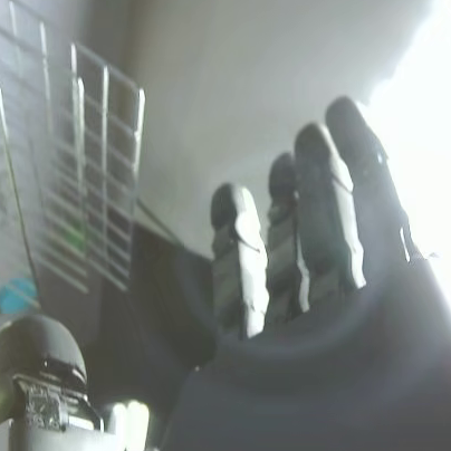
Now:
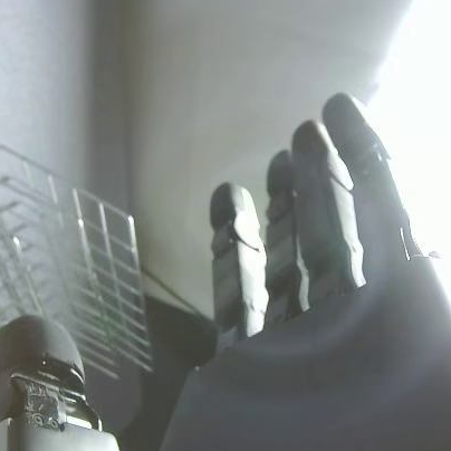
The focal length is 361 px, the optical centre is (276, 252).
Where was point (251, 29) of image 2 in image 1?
out of view
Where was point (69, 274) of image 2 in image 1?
[42, 166]
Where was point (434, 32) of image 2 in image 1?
out of view
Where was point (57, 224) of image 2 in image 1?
[36, 102]
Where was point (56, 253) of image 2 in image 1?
[30, 138]
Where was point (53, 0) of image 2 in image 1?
out of view
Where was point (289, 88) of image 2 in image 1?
out of view
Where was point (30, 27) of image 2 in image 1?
out of view
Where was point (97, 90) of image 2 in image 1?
out of view
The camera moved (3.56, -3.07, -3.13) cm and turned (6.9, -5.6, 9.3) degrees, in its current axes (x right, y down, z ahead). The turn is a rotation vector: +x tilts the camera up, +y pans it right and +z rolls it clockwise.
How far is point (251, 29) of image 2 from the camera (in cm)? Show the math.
Match in image 1: out of view, so can't triangulate
Depth by eye ~ 34.5 cm
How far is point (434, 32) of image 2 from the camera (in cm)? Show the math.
Match in image 1: out of view, so can't triangulate
Depth by eye ~ 32.0 cm
